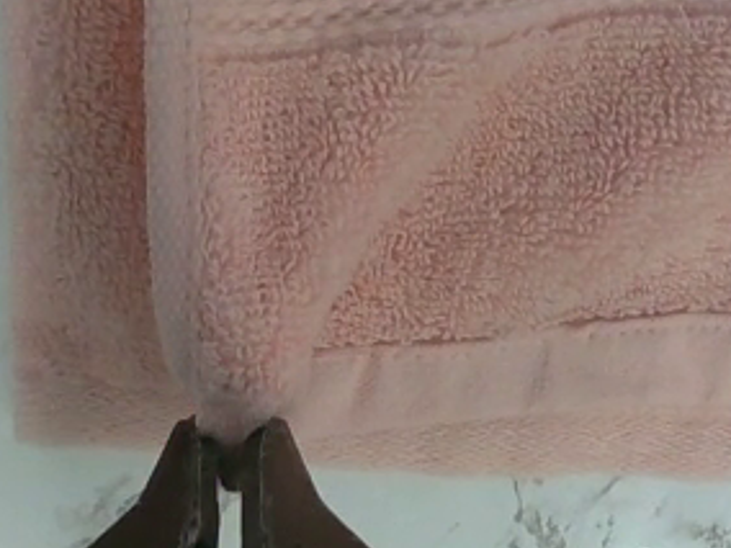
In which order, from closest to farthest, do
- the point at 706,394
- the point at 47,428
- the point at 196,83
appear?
1. the point at 196,83
2. the point at 47,428
3. the point at 706,394

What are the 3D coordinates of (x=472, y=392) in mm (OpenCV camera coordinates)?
(17, 19, 166)

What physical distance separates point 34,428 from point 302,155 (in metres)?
0.062

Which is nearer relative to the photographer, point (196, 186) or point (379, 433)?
point (196, 186)

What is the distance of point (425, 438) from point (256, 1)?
7.8 cm

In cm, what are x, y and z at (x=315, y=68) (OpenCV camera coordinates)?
(-0.7, -2.7, 13.7)

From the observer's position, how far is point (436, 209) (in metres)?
0.152

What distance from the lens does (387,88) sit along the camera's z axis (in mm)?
140

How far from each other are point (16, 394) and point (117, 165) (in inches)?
1.63

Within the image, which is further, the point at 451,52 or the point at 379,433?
the point at 379,433

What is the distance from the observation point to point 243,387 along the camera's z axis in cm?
14.4

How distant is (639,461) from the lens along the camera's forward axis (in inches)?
7.31

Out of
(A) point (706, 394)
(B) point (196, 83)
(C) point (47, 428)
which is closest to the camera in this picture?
(B) point (196, 83)

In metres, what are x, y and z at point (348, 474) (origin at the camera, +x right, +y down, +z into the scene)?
(-0.003, 0.034, 0.173)

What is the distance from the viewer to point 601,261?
16.1cm

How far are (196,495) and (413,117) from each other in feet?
0.206

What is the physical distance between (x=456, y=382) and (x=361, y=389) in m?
0.016

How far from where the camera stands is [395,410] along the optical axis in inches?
6.47

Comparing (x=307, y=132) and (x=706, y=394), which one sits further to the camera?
(x=706, y=394)

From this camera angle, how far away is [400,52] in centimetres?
13.9

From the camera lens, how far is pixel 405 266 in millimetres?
154

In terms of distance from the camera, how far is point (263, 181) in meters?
0.139
